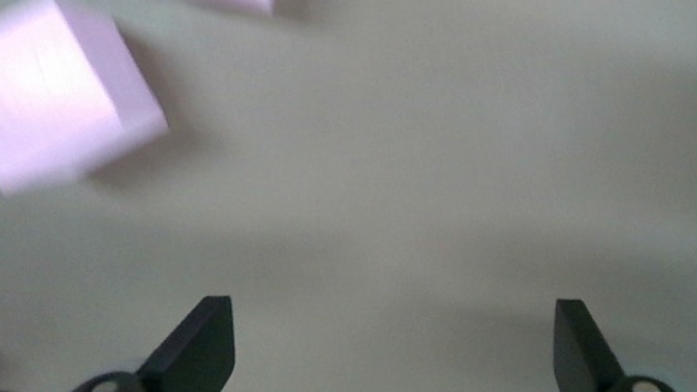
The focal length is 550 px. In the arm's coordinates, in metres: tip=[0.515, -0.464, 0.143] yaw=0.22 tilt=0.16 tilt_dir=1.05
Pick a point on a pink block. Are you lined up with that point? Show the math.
Pink block: at (64, 102)
Where the gripper would land: (382, 240)
Gap right in the picture: about -0.140 m
Gap up in the picture: about 0.076 m
Picture right, in the arm's axes = (cos(yaw), sin(yaw)) = (cos(0.22), sin(0.22)) = (0.976, 0.218)
Picture up, in the arm's axes = (-sin(yaw), cos(yaw)) = (-0.218, 0.976)
Move = gap right * picture right + gap up * picture up = -0.140 * (0.976, 0.218) + 0.076 * (-0.218, 0.976) = (-0.153, 0.044) m
New position = tip + move = (0.515, -0.464) + (-0.153, 0.044) = (0.362, -0.420) m
Length of the move = sqrt((-0.153)^2 + 0.044^2) = 0.159 m
Lined up (within 0.02 m)? 0.159 >= 0.02, so no
